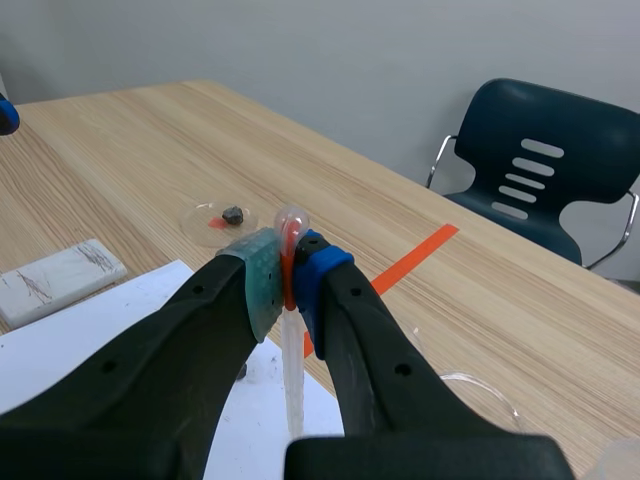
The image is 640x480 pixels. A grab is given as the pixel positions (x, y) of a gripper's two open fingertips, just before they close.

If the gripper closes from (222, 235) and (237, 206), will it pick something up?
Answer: Yes

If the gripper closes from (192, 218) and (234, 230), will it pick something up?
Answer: No

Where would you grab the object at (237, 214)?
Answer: [[212, 215], [254, 226]]

